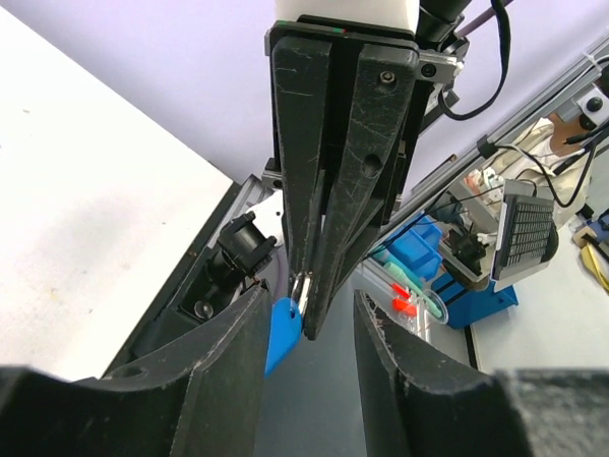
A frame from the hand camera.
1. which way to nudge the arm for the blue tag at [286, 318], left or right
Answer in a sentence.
The blue tag at [286, 318] lies to the gripper's left.
